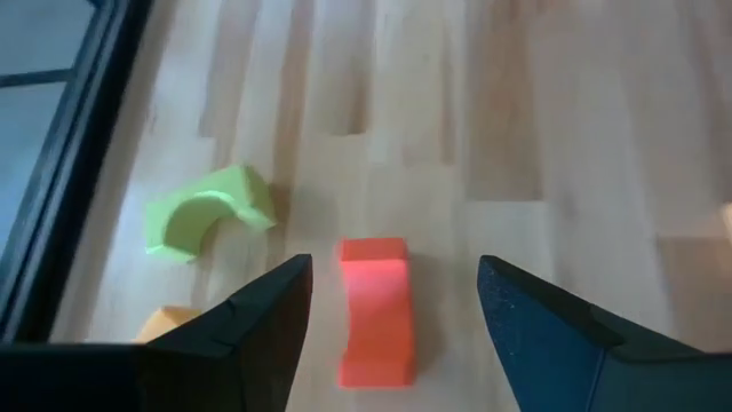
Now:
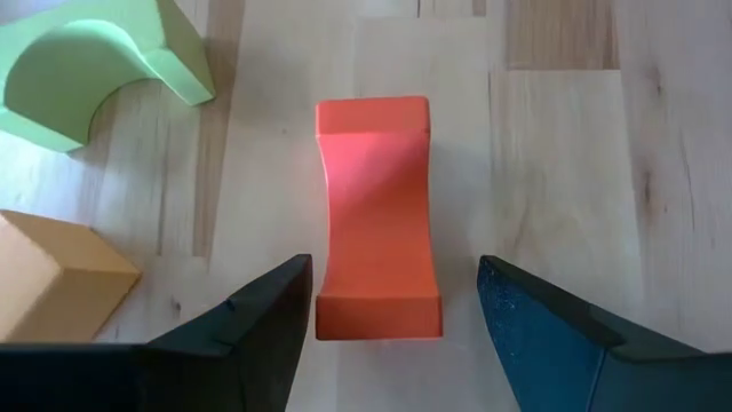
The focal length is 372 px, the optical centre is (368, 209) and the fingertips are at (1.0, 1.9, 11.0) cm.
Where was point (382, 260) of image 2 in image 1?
[379, 339]
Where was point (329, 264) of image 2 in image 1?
[349, 344]
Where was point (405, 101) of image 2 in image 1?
[392, 240]
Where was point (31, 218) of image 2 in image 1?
[173, 309]
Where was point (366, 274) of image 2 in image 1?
[369, 348]
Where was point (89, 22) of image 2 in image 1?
[210, 191]
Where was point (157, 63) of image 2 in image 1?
[246, 212]
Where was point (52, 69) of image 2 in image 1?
[186, 216]
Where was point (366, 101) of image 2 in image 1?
[369, 240]
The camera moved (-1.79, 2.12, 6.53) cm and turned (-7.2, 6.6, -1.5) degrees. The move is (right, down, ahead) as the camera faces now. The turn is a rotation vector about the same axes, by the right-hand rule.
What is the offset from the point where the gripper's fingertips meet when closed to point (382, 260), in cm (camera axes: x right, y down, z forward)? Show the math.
Match in image 1: (379, 339)
Lens distortion: small
With the camera's turn undone = (379, 339) rotated by (7.2, -6.6, 1.5) degrees = (334, 289)
Parallax in x = 334 - 382 = -48 px
Pixels from centre = 334 - 368 = -34 px
Depth = (focal length * move right - pixels from centre * move ahead) / parallax = (372 * (-1.79) - (-34) * 6.53) / (-48) = (-665.88 - (-222.02)) / (-48) = -443.86 / (-48) = 9.2 cm
Right of the camera = (x - centre x) * depth / focal length = (382 - 368) * 9.2 / 372 = 0.3 cm
Down from the camera = (y - centre y) * depth / focal length = (260 - 209) * 9.2 / 372 = 1.3 cm
Offset = (right, down, depth) - fingertips = (0.3, 1.3, 9.2) - (1.0, 1.9, 11.0) = (-0.7, -0.6, -1.8) cm
Between the fingers? maybe
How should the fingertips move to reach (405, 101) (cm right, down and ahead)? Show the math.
Match in image 1: (392, 240)
Lens distortion: small
With the camera's turn undone = (392, 240) rotated by (7.2, -6.6, 1.5) degrees = (349, 193)
Parallax in y = 193 - 101 = 92 px
Pixels from centre = 193 - 209 = -16 px
Depth = (focal length * move down - pixels from centre * move ahead) / parallax = (372 * 2.12 - (-16) * 6.53) / 92 = (788.64 - (-104.48)) / 92 = 893.12 / 92 = 9.7 cm
Right of the camera = (x - centre x) * depth / focal length = (405 - 368) * 9.7 / 372 = 1.0 cm
Down from the camera = (y - centre y) * depth / focal length = (101 - 209) * 9.7 / 372 = -2.8 cm
Offset = (right, down, depth) - fingertips = (1.0, -2.8, 9.7) - (1.0, 1.9, 11.0) = (0.0, -4.7, -1.3) cm
Between the fingers? no
